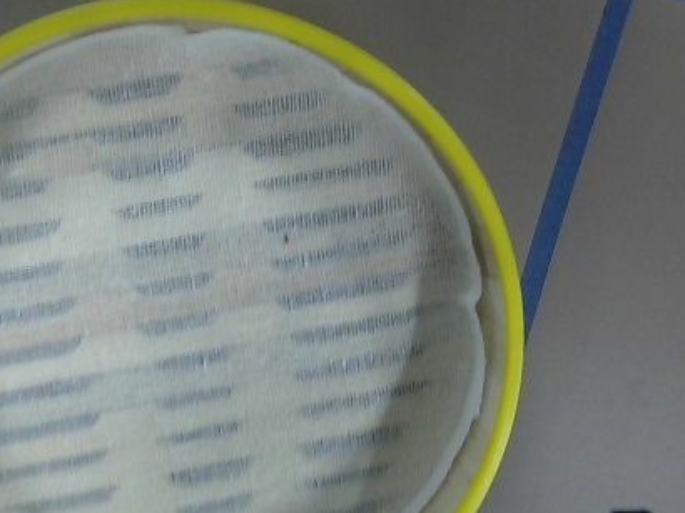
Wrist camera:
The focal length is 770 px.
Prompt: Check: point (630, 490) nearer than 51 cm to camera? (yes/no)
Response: Yes

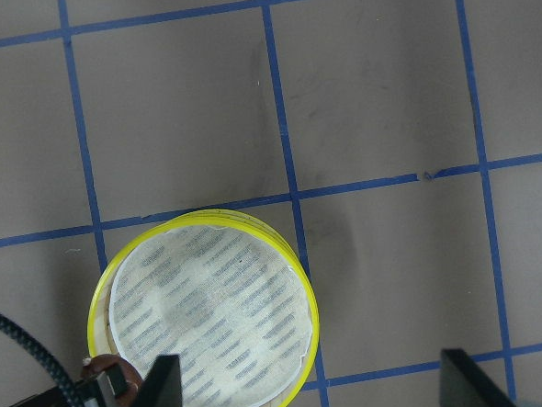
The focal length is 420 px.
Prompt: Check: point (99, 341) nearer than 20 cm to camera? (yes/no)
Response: No

